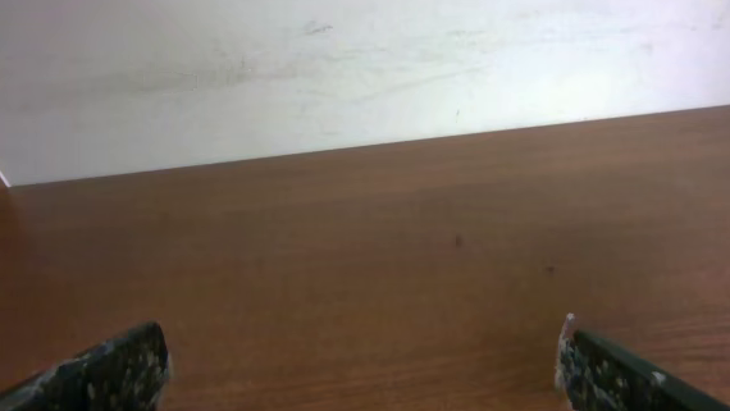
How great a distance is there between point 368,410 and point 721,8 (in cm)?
67.7

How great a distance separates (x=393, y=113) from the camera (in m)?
0.606

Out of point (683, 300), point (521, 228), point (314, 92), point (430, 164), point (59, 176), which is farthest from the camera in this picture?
point (59, 176)

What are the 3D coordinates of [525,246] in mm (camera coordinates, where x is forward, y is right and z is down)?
(383, 150, 38)

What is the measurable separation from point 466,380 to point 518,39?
464 mm

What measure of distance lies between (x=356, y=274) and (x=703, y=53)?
591mm

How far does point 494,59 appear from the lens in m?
0.568

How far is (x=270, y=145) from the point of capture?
2.060 ft

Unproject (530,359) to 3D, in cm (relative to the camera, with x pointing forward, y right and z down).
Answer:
(28.2, 11.4, 10.5)

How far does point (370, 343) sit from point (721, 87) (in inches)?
25.87

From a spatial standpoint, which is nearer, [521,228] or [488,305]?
[488,305]

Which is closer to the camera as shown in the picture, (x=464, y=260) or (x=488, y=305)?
(x=488, y=305)

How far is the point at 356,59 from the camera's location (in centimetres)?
56.6

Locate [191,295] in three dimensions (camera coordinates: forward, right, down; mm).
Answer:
(383, -158, 82)

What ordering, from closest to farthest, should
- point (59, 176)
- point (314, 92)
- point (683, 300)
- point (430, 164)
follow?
point (683, 300)
point (430, 164)
point (314, 92)
point (59, 176)

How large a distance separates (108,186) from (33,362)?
13.27 inches

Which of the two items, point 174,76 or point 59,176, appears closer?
point 174,76

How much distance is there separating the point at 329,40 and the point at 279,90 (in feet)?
0.325

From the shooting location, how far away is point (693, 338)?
0.278 meters

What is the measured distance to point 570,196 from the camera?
1.460ft

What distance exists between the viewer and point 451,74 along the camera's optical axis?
1.899 ft

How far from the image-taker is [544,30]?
1.802 feet

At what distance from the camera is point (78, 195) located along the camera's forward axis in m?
0.600
